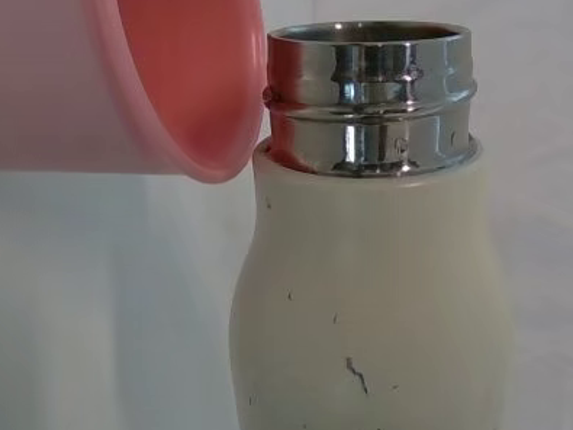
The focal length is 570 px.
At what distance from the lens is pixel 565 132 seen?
41.8 cm

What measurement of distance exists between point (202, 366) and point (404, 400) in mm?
184

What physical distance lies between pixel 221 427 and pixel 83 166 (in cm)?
20.7

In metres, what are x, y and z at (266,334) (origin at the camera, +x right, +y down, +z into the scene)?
(-0.004, 0.025, 0.120)

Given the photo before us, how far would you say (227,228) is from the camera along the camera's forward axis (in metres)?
0.317

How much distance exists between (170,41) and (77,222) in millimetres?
80

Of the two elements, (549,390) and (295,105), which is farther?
(549,390)

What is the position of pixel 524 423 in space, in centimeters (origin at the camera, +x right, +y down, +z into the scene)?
(18.3, 16.0, 41.0)

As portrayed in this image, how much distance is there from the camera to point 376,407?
11.3 cm

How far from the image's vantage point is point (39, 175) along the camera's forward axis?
19.0 cm

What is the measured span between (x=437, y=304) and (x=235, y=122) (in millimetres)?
67

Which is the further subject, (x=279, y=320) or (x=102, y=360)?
(x=102, y=360)

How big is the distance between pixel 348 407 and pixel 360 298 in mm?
24

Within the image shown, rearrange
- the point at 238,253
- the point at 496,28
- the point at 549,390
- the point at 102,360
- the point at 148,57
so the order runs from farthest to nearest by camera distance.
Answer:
the point at 496,28, the point at 549,390, the point at 238,253, the point at 102,360, the point at 148,57

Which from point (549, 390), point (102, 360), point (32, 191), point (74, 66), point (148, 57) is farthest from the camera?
point (549, 390)

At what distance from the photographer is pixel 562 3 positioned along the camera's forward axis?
1.396 feet

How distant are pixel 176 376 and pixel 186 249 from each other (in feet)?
0.194

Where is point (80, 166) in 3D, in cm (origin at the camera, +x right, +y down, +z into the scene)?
(-4.2, -1.0, 12.5)

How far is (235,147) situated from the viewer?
0.137 metres

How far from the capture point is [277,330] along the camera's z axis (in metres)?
0.118

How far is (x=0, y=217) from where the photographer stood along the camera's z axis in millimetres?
174

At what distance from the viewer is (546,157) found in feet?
1.382

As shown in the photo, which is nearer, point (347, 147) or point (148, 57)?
point (347, 147)
